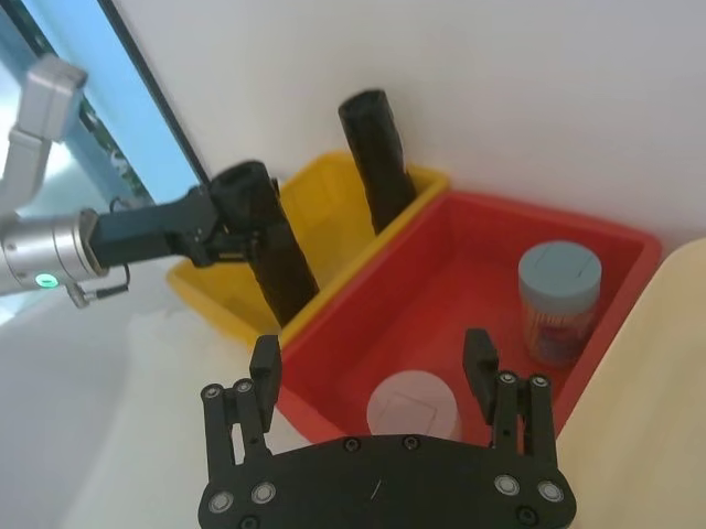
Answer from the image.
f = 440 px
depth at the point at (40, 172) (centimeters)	30
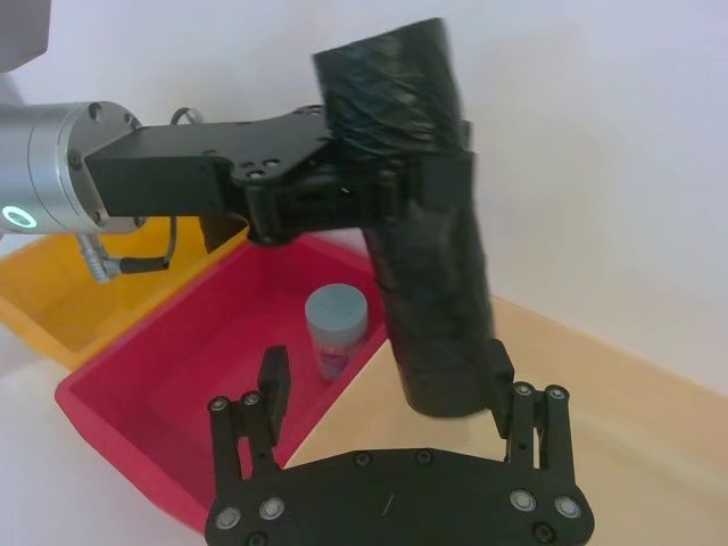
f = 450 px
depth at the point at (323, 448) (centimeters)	31
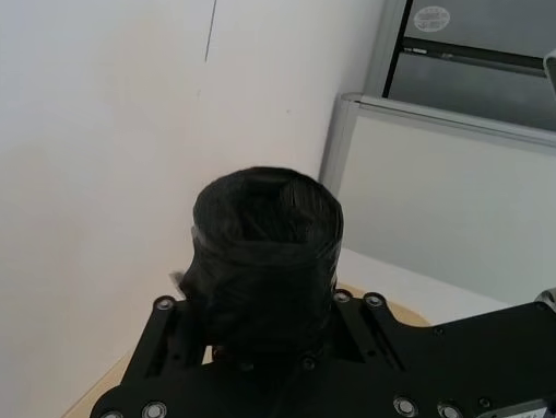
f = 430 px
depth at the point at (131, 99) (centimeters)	26
